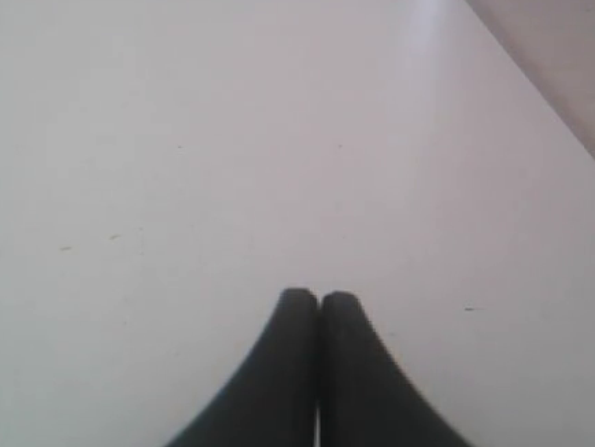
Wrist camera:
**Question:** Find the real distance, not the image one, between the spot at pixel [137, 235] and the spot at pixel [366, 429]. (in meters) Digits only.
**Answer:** 0.207

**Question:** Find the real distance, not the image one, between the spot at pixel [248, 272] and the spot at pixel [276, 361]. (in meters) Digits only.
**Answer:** 0.164

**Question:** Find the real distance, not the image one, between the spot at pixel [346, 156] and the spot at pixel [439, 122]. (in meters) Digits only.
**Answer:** 0.062

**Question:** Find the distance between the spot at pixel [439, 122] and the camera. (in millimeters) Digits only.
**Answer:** 346

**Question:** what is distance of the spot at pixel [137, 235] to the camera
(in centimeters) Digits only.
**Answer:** 27.0

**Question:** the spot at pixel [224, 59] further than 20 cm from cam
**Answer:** yes

